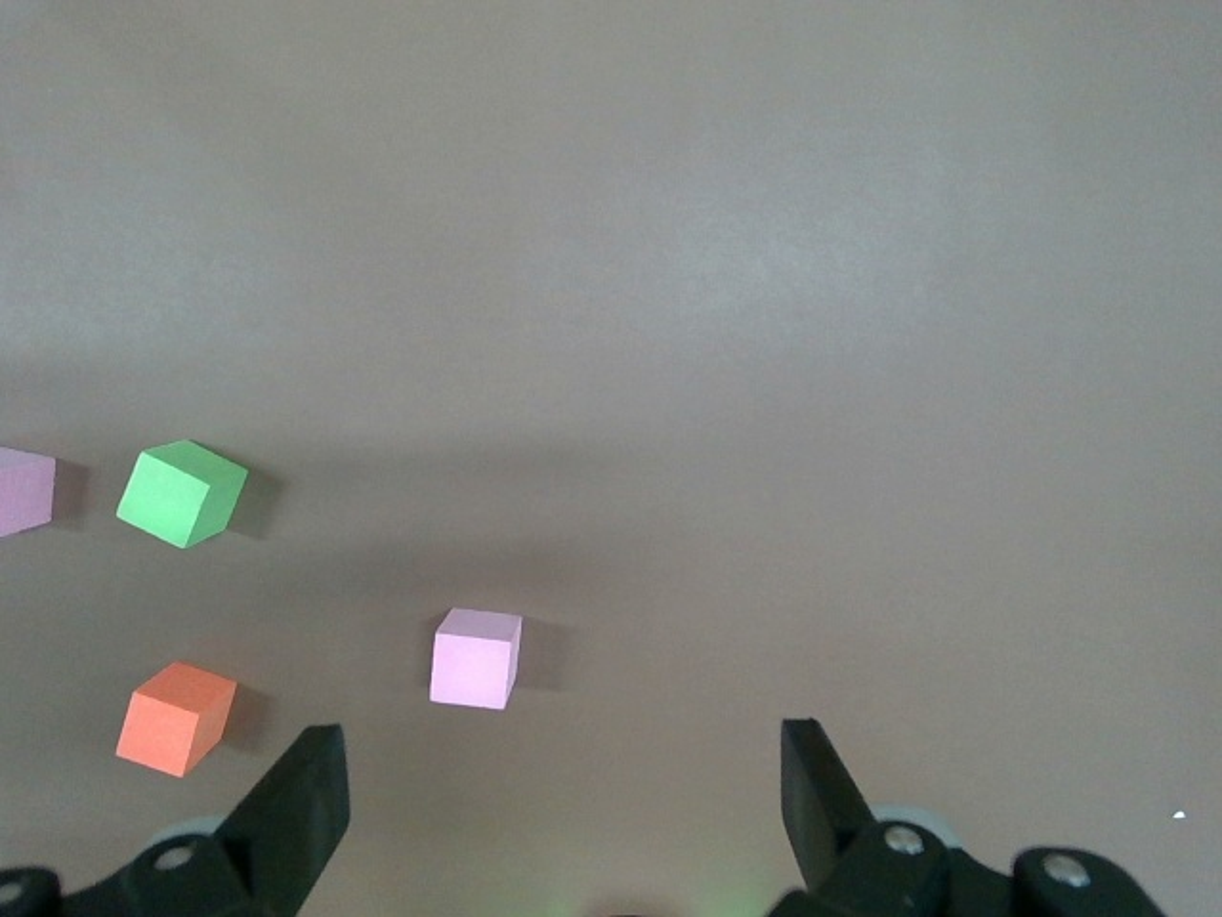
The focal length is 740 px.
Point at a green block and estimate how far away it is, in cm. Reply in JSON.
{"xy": [180, 493], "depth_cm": 58.9}
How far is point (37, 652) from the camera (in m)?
0.682
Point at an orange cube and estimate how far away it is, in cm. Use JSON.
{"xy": [176, 717], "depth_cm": 62.4}
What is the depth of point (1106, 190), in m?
0.565
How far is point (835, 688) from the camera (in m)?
0.650
